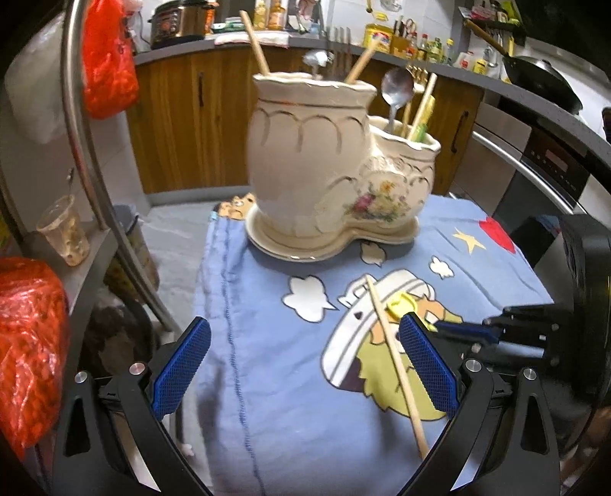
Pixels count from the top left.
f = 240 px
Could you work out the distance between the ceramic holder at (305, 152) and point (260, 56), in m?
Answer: About 0.080 metres, straight-line.
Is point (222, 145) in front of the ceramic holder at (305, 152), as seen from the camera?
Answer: No.
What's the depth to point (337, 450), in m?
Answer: About 0.105 metres from the camera.
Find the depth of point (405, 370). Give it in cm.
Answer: Roughly 14.8 centimetres.
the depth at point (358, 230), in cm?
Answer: I'd say 21.8 centimetres.
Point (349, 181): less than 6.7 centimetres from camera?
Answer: No.
